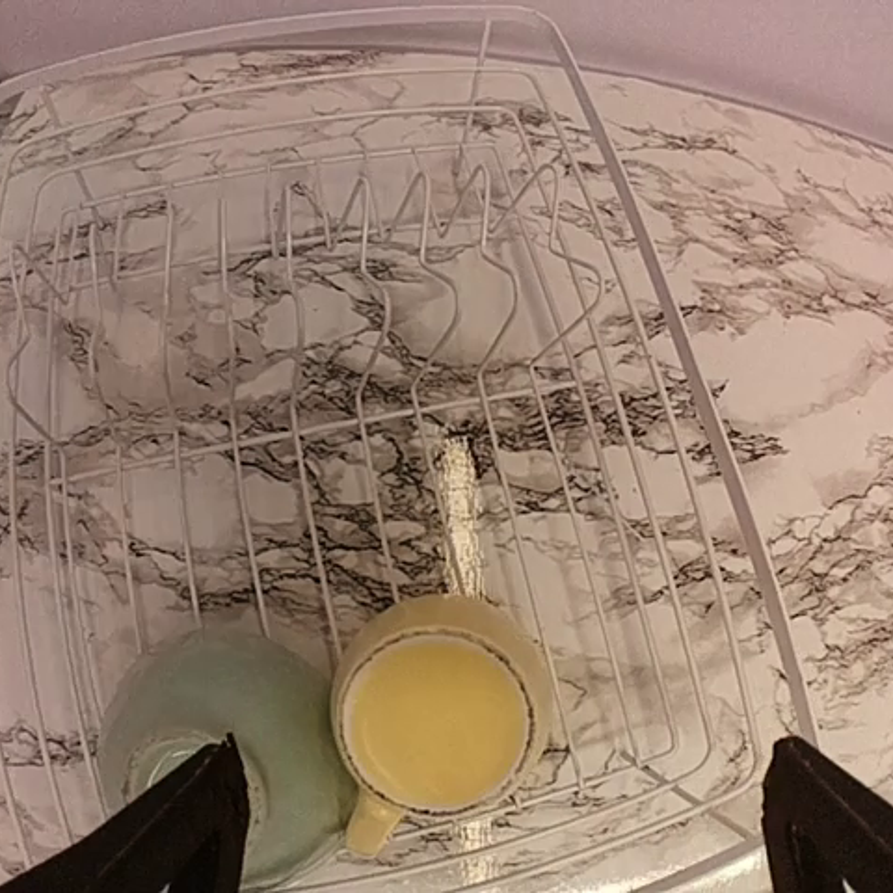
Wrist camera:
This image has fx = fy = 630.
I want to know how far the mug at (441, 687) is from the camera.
16.7 centimeters
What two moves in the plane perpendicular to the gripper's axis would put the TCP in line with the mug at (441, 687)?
1.7 centimeters left and 4.0 centimeters down
